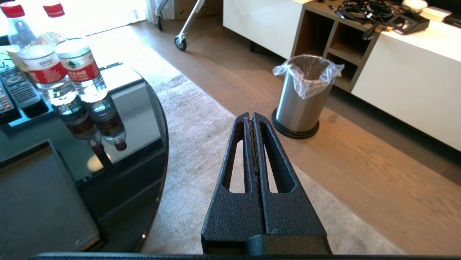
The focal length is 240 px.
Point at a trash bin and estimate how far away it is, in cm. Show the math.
Location: (311, 72)
Edge pixels: (282, 133), (313, 55)
Span in pixels = sqrt((313 - 282)**2 + (133 - 55)**2) = 84 px
True span ~ 36.4 cm
Distance from the camera = focal length * true span / span in pixels = 240 * 36.4 / 84 = 104.0 cm
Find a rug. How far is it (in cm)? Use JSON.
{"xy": [199, 119], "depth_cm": 115.0}
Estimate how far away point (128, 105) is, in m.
0.519
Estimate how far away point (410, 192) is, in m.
0.913
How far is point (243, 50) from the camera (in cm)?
164.4
